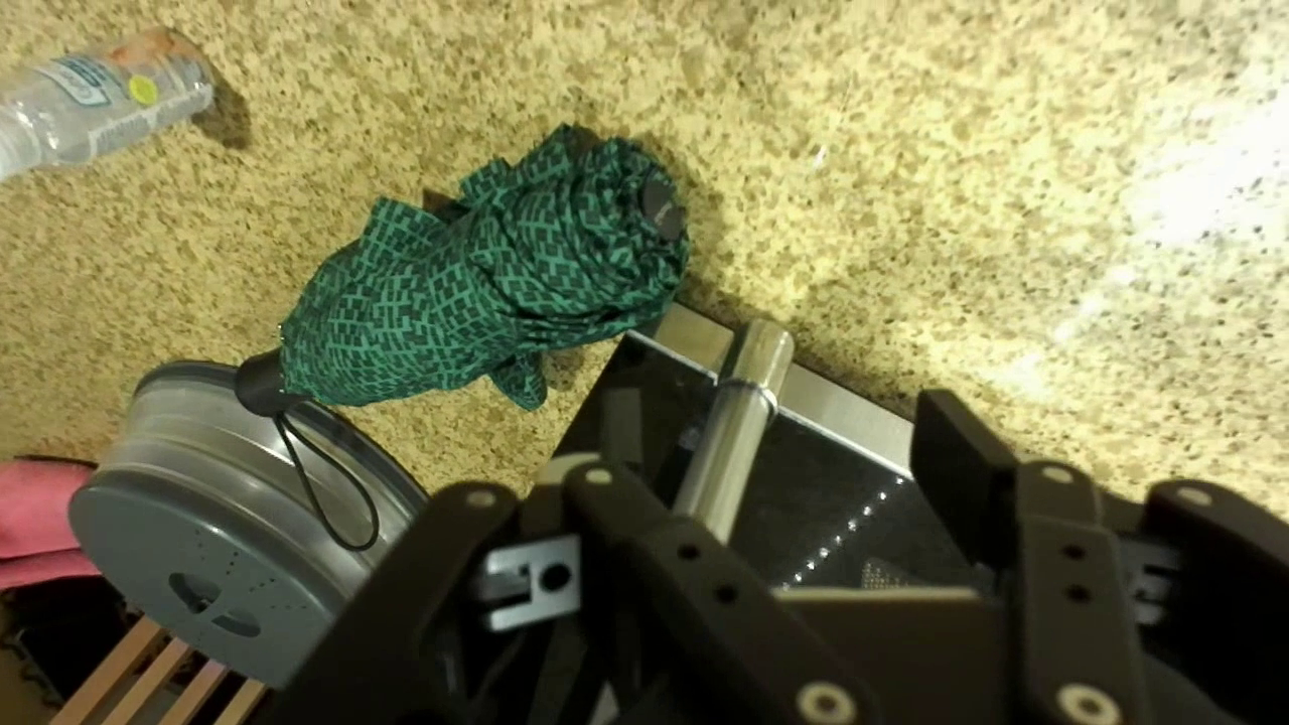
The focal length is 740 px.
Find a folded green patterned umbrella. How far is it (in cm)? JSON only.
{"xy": [472, 292], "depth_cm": 25.9}
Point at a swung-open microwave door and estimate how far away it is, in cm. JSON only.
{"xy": [835, 504], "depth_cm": 25.9}
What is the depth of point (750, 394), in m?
0.210
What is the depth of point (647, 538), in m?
0.099
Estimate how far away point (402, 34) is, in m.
0.272
